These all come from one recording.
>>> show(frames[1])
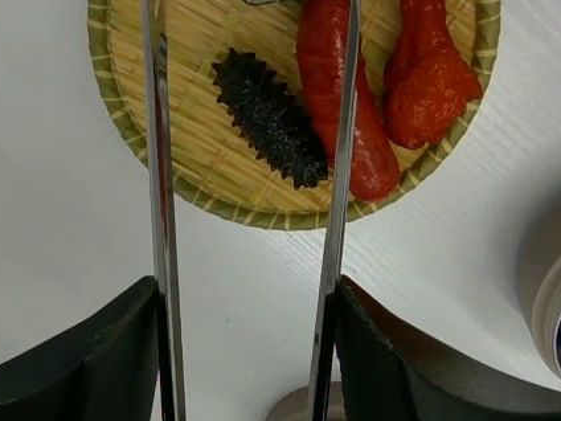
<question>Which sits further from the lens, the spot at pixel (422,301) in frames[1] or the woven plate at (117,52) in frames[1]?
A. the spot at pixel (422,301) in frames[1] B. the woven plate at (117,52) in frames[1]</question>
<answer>A. the spot at pixel (422,301) in frames[1]</answer>
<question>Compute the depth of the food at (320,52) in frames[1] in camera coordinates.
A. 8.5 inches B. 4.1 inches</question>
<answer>A. 8.5 inches</answer>
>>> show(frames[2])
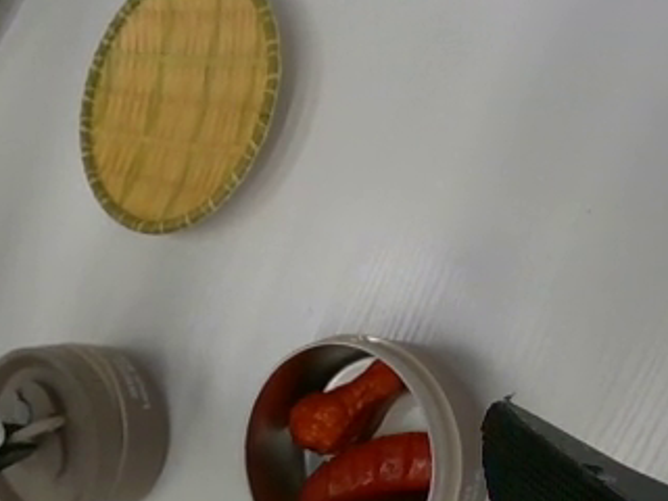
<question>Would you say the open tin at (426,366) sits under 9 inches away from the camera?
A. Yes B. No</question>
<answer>B. No</answer>
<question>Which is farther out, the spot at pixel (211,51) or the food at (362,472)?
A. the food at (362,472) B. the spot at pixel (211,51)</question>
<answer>B. the spot at pixel (211,51)</answer>
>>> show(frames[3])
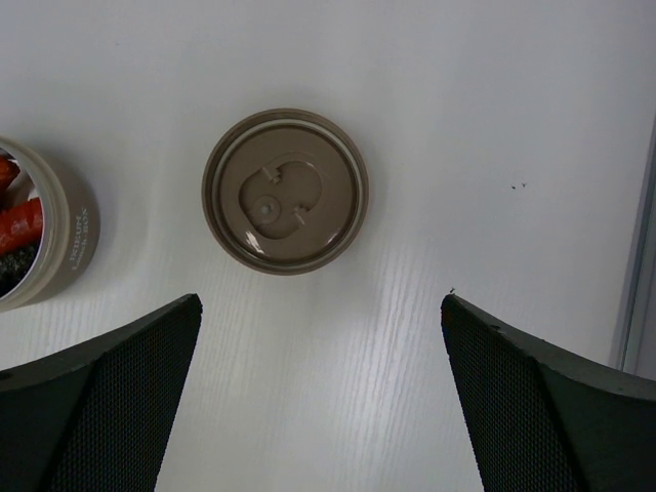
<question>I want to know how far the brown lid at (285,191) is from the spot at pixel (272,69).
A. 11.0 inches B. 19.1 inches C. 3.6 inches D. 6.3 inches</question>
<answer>C. 3.6 inches</answer>
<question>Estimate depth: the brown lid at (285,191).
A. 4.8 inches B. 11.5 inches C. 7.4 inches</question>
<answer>B. 11.5 inches</answer>
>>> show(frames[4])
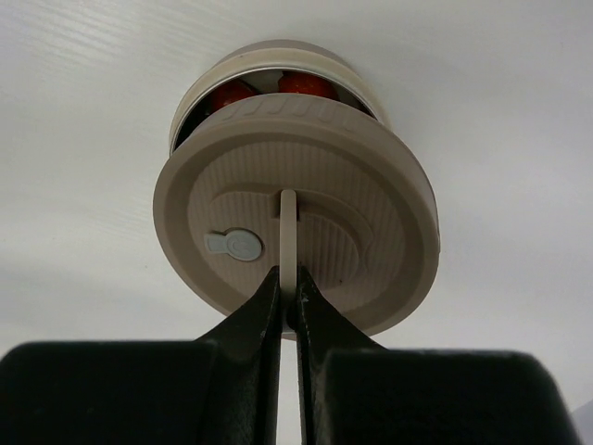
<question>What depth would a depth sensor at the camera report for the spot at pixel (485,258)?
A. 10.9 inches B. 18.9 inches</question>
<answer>A. 10.9 inches</answer>
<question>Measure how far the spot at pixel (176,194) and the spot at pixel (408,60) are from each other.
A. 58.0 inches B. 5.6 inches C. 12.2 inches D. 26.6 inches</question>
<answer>B. 5.6 inches</answer>
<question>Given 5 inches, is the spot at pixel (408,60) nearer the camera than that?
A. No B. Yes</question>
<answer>A. No</answer>
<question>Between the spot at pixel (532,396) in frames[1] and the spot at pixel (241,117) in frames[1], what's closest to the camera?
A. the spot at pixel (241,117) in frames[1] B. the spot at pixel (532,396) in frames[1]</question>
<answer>B. the spot at pixel (532,396) in frames[1]</answer>
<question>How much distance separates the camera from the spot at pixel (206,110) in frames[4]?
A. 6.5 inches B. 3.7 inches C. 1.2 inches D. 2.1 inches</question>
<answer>A. 6.5 inches</answer>
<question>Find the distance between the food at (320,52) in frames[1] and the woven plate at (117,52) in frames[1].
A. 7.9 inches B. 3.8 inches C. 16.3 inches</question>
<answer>B. 3.8 inches</answer>
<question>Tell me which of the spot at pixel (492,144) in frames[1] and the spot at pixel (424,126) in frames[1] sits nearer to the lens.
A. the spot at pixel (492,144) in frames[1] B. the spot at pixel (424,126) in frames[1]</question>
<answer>B. the spot at pixel (424,126) in frames[1]</answer>
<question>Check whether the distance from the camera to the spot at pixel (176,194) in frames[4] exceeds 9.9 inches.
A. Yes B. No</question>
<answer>B. No</answer>
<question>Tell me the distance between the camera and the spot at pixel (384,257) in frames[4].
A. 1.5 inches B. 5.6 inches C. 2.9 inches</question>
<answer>B. 5.6 inches</answer>
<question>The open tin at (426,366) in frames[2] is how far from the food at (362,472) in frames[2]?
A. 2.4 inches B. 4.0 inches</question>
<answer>A. 2.4 inches</answer>
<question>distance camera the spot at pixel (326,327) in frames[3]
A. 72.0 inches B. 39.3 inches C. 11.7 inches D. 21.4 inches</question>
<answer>C. 11.7 inches</answer>
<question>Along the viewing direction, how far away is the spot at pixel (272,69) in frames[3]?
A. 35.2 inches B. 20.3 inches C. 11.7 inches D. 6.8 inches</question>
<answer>C. 11.7 inches</answer>
